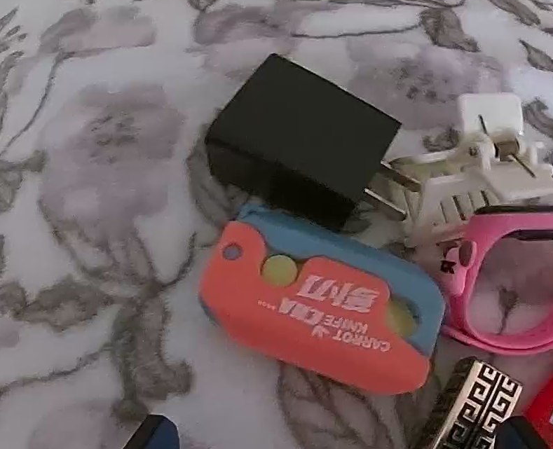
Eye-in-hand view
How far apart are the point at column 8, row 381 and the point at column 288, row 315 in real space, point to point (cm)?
Somewhere around 10.9 cm.
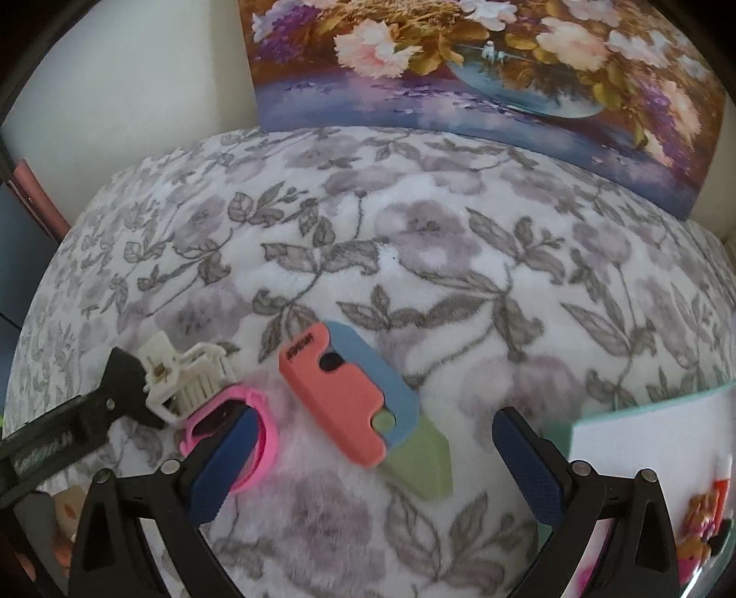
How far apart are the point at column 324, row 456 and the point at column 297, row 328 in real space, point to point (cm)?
Somewhere around 7.4 cm.
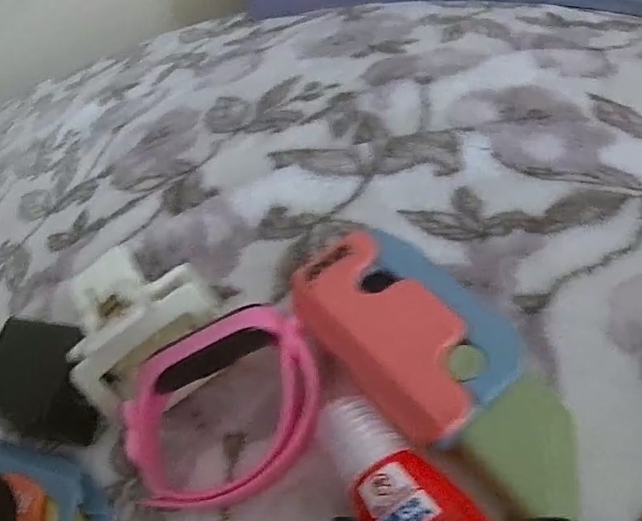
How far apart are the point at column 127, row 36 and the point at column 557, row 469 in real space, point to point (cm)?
Somewhere around 58.6 cm.
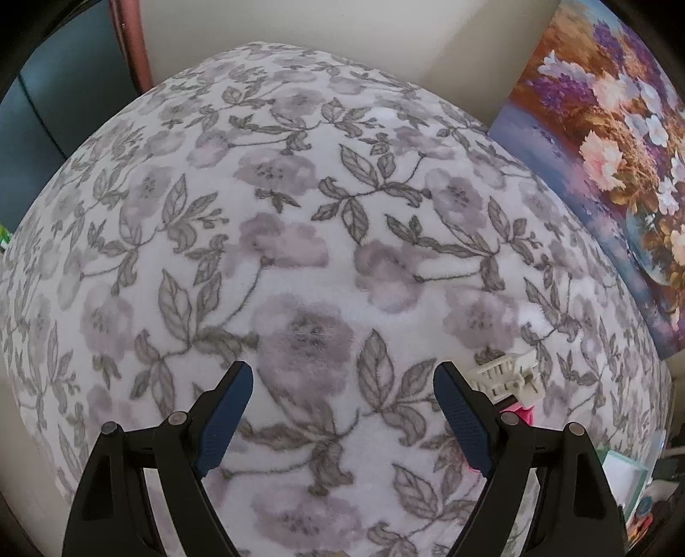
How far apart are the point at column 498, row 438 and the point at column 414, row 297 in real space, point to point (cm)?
Somewhere around 12.2 cm.
